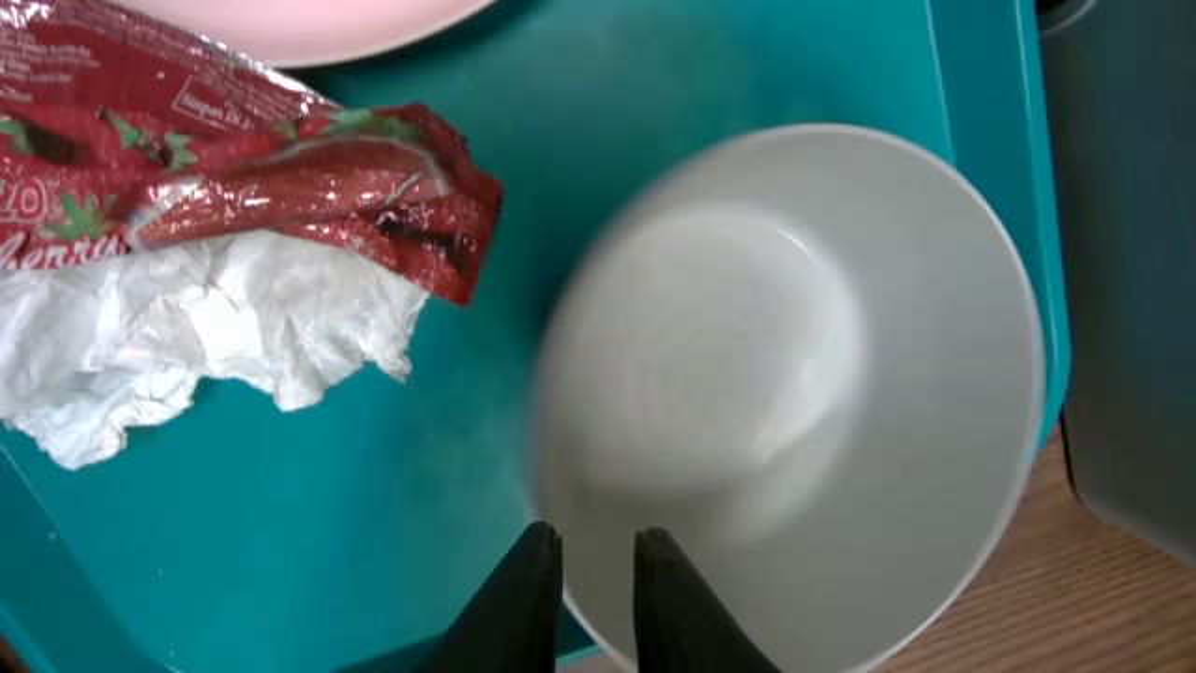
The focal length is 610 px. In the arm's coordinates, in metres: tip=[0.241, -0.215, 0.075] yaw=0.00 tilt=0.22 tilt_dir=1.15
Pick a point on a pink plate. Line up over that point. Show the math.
Pink plate: at (301, 34)
Where the gripper would land: (573, 401)
Gap right in the picture ~ -0.060 m
Gap up in the picture ~ 0.087 m
Picture right, in the arm's axes = (cos(yaw), sin(yaw)) = (cos(0.00), sin(0.00)) = (1.000, 0.000)
Picture up, in the arm's axes = (-sin(yaw), cos(yaw)) = (0.000, 1.000)
Move = gap right * picture right + gap up * picture up = -0.060 * (1.000, 0.000) + 0.087 * (0.000, 1.000) = (-0.060, 0.087) m
New position = tip + move = (0.241, -0.215) + (-0.060, 0.087) = (0.181, -0.128) m
Distance to move = sqrt((-0.060)**2 + 0.087**2) = 0.106 m
Lined up before the move (within 0.02 m)? 0.106 >= 0.02, so no
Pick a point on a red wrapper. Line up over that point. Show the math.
Red wrapper: at (172, 148)
Where the gripper would land: (573, 401)
Gap right in the picture ~ -0.076 m
Gap up in the picture ~ 0.061 m
Picture right, in the arm's axes = (cos(yaw), sin(yaw)) = (cos(0.00), sin(0.00)) = (1.000, 0.000)
Picture up, in the arm's axes = (-sin(yaw), cos(yaw)) = (0.000, 1.000)
Move = gap right * picture right + gap up * picture up = -0.076 * (1.000, 0.000) + 0.061 * (0.000, 1.000) = (-0.076, 0.061) m
New position = tip + move = (0.241, -0.215) + (-0.076, 0.061) = (0.165, -0.154) m
Distance to move = sqrt((-0.076)**2 + 0.061**2) = 0.097 m
Lined up before the move (within 0.02 m)? 0.097 >= 0.02, so no
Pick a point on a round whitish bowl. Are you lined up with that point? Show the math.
Round whitish bowl: at (791, 374)
Where the gripper would land: (573, 401)
Gap right in the picture ~ 0.061 m
Gap up in the picture ~ 0.005 m
Picture right, in the arm's axes = (cos(yaw), sin(yaw)) = (cos(0.00), sin(0.00)) = (1.000, 0.000)
Picture up, in the arm's axes = (-sin(yaw), cos(yaw)) = (0.000, 1.000)
Move = gap right * picture right + gap up * picture up = 0.061 * (1.000, 0.000) + 0.005 * (0.000, 1.000) = (0.061, 0.005) m
New position = tip + move = (0.241, -0.215) + (0.061, 0.005) = (0.302, -0.210) m
Distance to move = sqrt(0.061**2 + 0.005**2) = 0.061 m
Lined up (within 0.02 m)? 0.061 >= 0.02, so no
